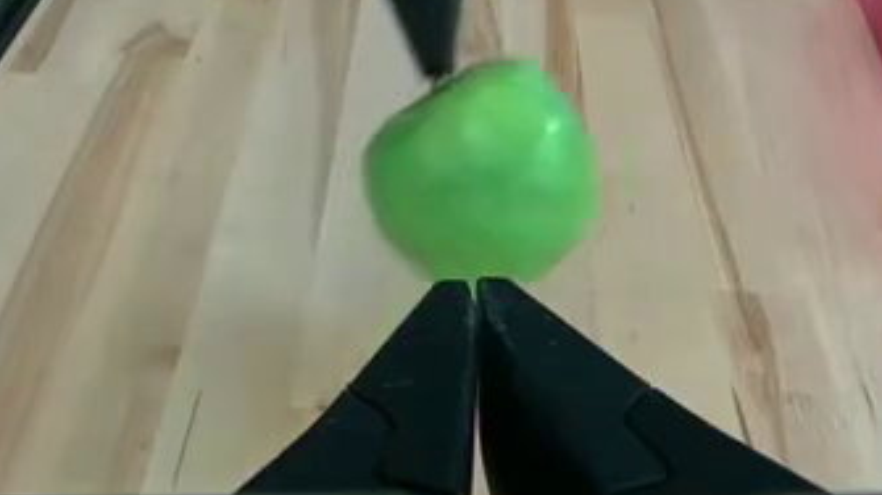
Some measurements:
Can I get the width of the green apple? Answer: 7.6cm
please estimate depth for the green apple Answer: 27.7cm
